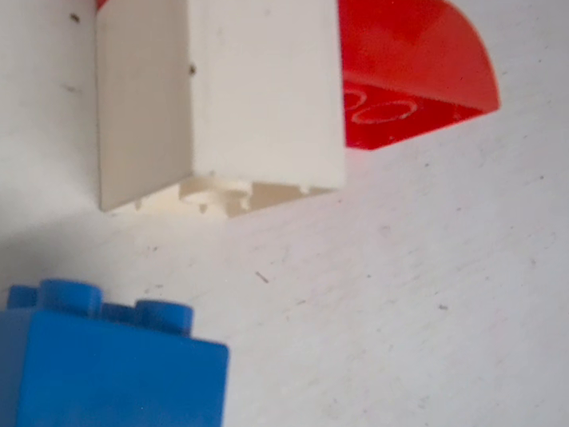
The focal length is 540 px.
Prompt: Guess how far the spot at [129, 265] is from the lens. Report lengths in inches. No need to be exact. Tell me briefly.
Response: 4 inches or so.

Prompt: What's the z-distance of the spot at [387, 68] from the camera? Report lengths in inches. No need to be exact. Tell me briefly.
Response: I'd say 5 inches.

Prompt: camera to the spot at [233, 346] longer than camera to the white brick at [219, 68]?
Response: yes

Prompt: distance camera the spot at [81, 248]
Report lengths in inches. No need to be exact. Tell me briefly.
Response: About 4 inches from the camera.

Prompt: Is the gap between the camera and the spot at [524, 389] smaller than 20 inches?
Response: yes

